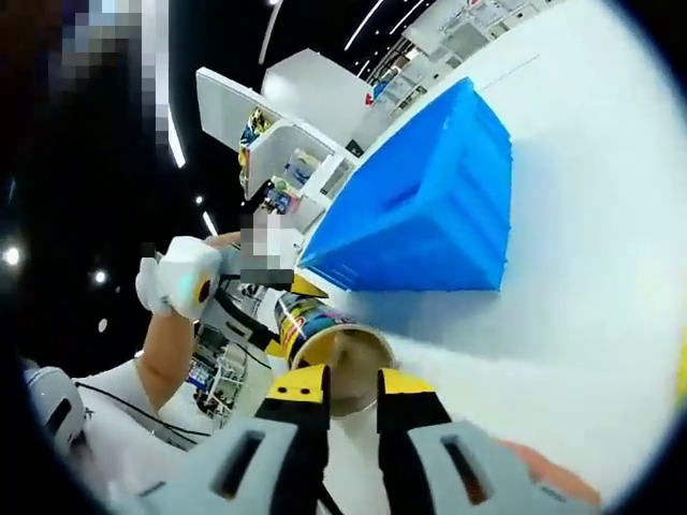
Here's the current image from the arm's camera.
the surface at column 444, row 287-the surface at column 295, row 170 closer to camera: surface at column 444, row 287
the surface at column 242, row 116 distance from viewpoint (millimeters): 1134
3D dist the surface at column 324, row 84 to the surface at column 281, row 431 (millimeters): 3332
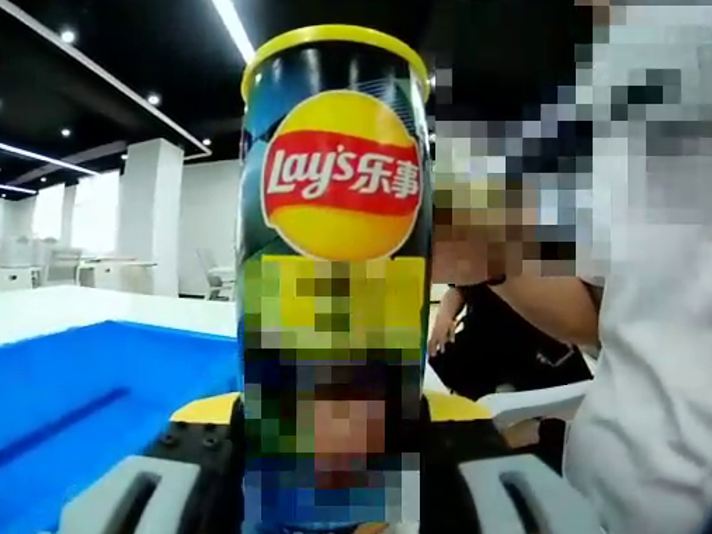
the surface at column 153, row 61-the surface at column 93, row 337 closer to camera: surface at column 93, row 337
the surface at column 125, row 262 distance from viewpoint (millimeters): 2503
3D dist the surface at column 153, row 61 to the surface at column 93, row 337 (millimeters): 3378
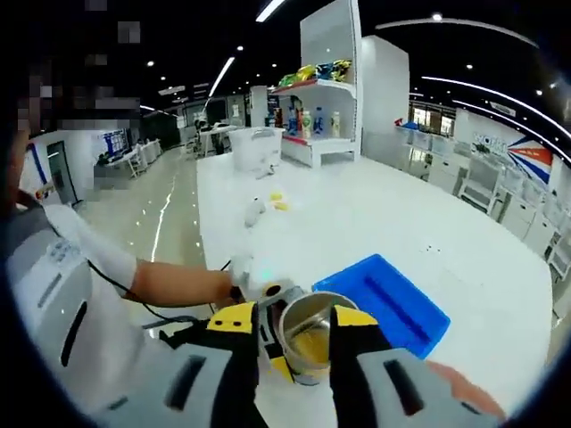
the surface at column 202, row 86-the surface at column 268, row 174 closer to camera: surface at column 268, row 174
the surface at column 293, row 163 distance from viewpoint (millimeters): 1179
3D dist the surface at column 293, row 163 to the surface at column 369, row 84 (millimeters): 1990
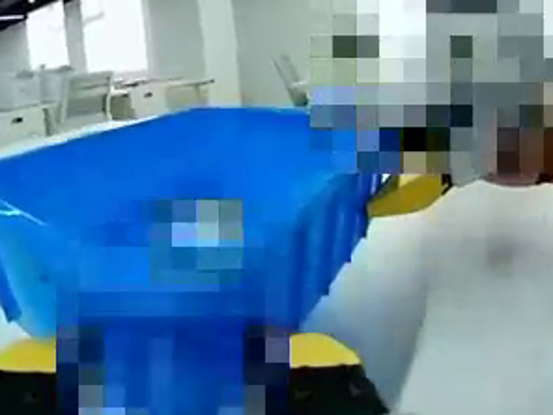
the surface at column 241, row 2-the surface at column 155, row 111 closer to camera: surface at column 155, row 111
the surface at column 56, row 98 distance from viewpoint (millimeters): 2234
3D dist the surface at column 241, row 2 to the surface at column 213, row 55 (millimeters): 1142
